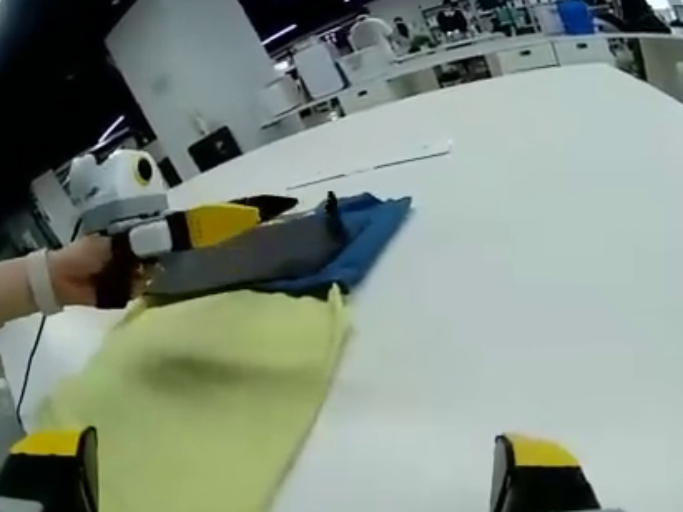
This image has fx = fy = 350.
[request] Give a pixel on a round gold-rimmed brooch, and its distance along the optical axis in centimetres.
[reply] I don't see a round gold-rimmed brooch.
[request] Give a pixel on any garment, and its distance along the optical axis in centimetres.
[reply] (221, 378), 24.0cm
